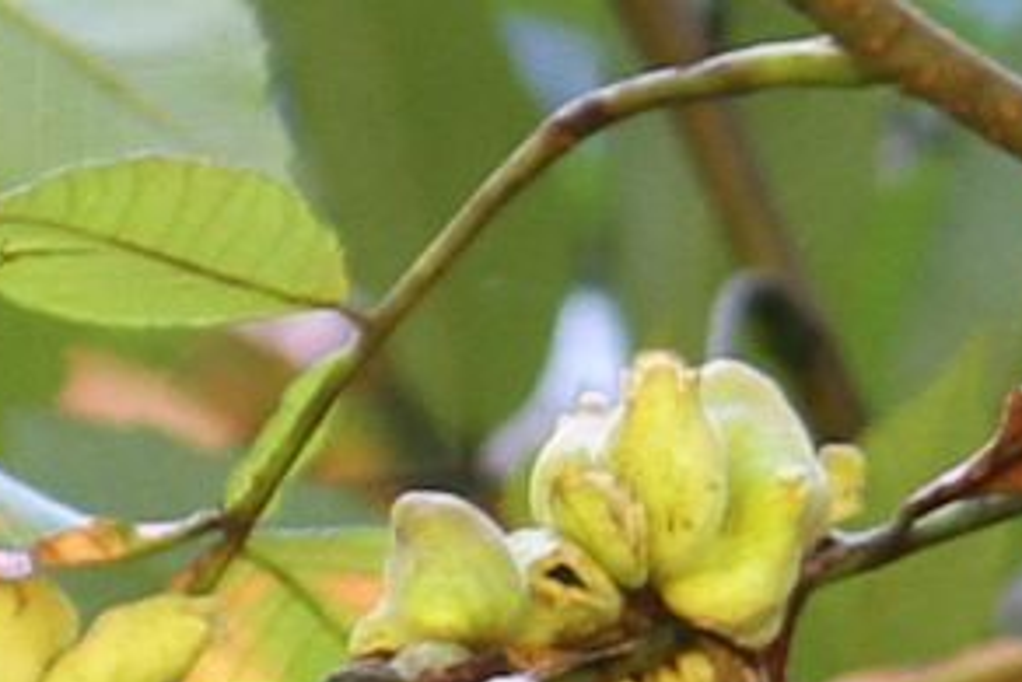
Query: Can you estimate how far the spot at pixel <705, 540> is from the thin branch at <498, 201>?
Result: 1.7 inches.
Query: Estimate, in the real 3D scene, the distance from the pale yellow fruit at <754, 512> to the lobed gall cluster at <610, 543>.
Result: 0.5 inches.
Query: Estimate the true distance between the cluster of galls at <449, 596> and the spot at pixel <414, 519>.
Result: 0.3 inches.
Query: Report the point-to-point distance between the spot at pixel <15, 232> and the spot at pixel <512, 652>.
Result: 2.5 inches.
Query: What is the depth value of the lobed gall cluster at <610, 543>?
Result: 16.4 inches.
